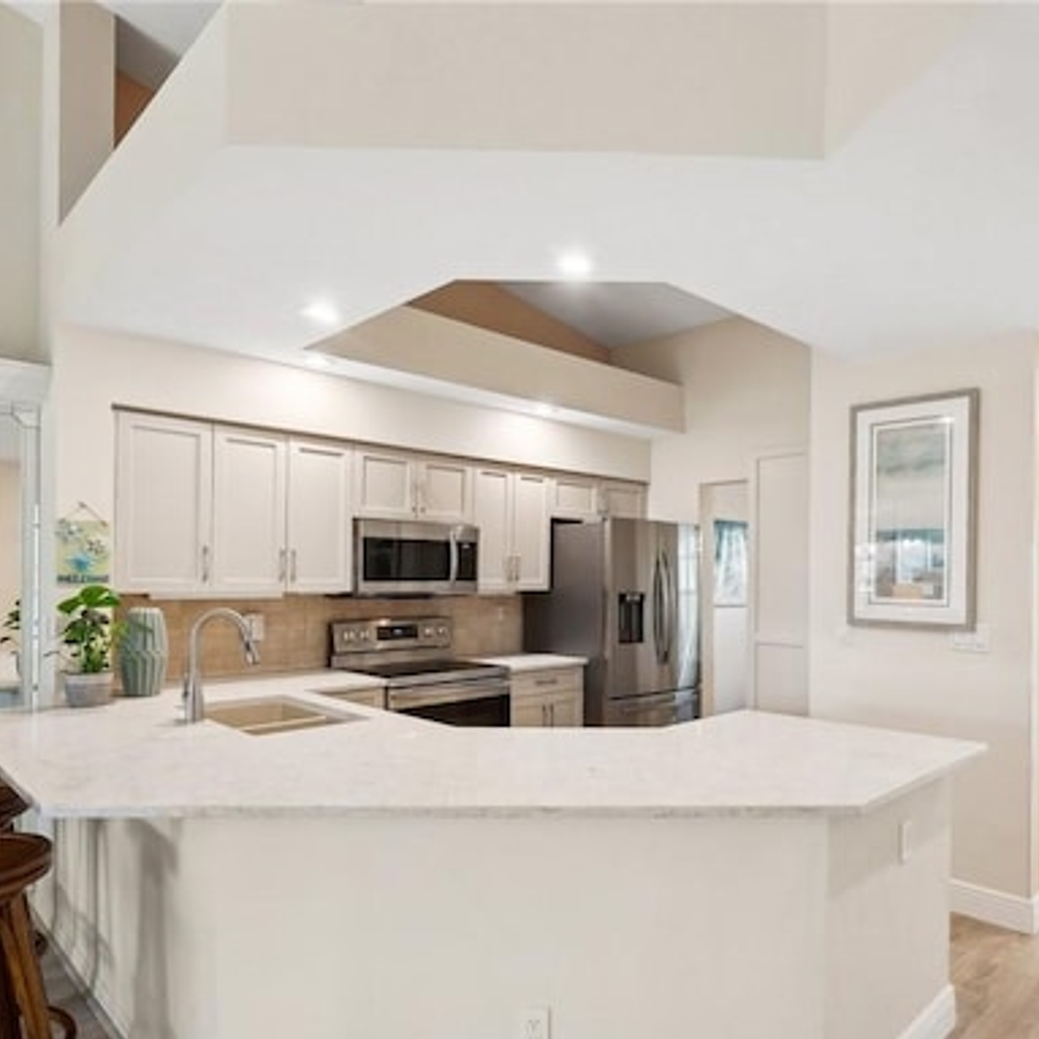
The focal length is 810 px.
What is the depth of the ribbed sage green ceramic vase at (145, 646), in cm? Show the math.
Edge pixels: (140, 606), (144, 697)
Real size ≈ 37.4 cm
Size in the image = sqrt((144 - 140)^2 + (697 - 606)^2) = 91 px
Distance = focal length * real size / size in the image = 810 * 37.4 / 91 = 332.9 cm
